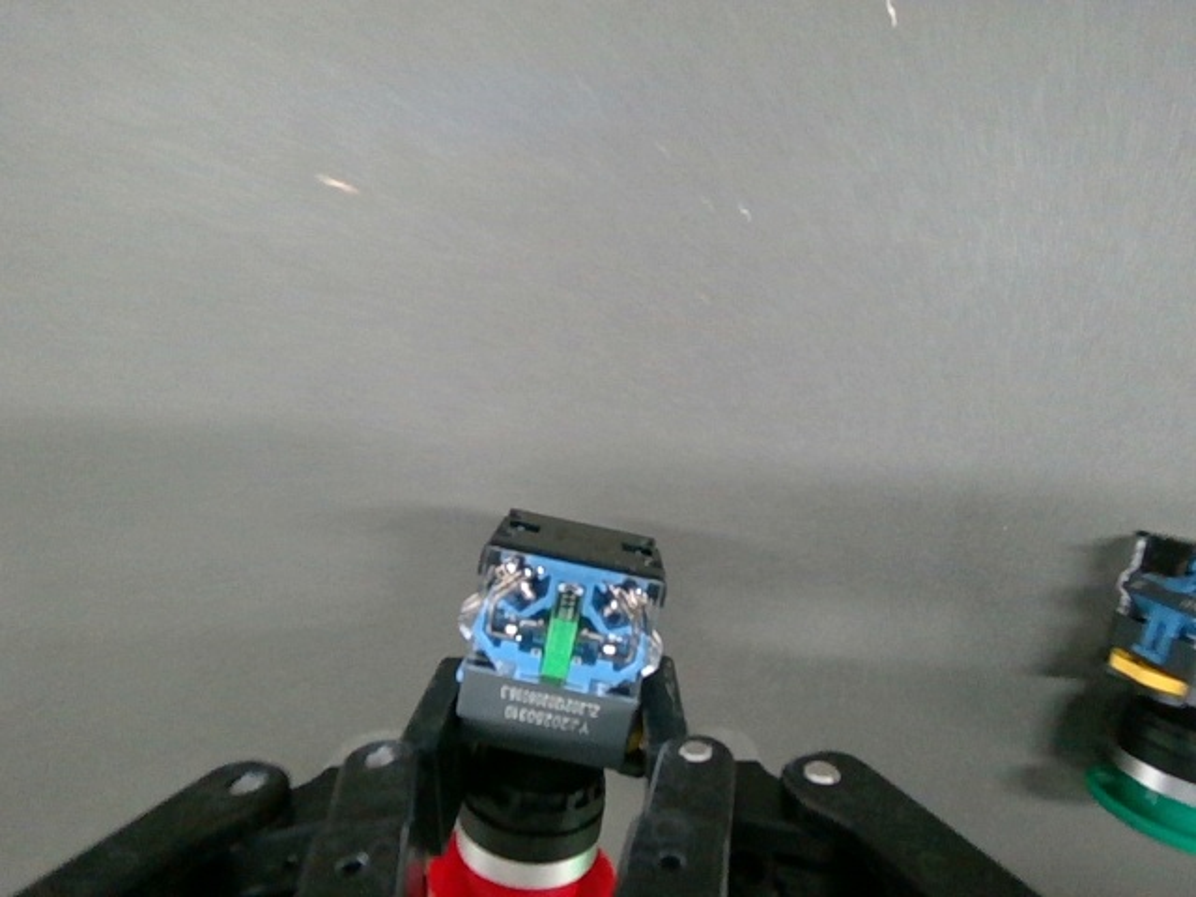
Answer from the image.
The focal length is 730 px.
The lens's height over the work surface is twenty centimetres.
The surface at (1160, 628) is two centimetres above the work surface.
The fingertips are five centimetres off the work surface.
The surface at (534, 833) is eight centimetres above the work surface.
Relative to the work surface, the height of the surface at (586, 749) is eight centimetres.
